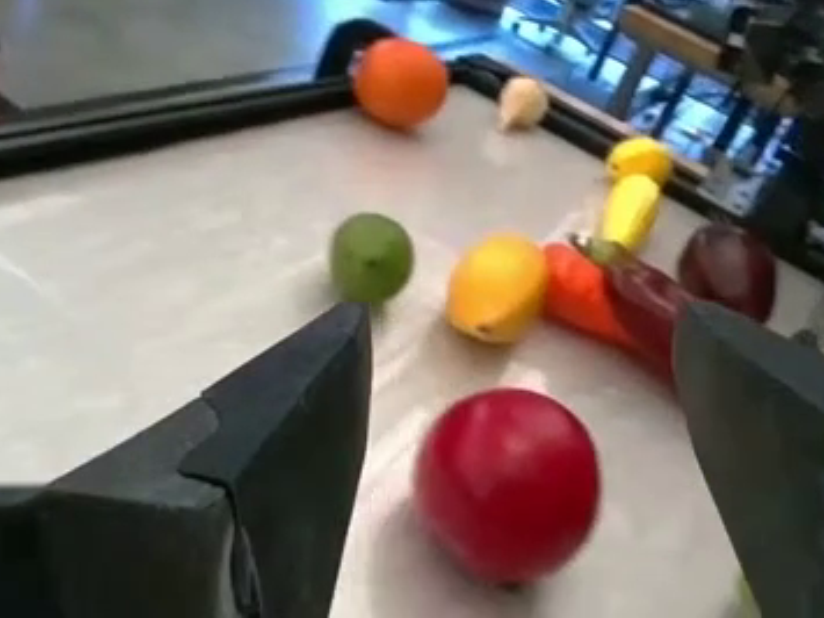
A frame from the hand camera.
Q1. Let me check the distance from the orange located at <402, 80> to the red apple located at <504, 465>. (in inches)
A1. 16 in

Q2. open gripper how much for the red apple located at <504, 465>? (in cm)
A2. 7 cm

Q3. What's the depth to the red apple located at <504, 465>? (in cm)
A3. 26 cm

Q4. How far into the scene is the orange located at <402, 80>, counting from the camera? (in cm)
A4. 60 cm

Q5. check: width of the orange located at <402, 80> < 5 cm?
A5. No

